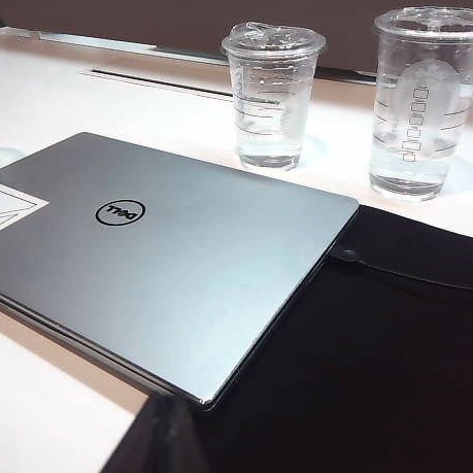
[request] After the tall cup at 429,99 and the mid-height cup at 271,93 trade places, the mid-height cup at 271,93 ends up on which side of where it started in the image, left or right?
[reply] right
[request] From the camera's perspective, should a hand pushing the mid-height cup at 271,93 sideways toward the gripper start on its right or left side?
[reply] right
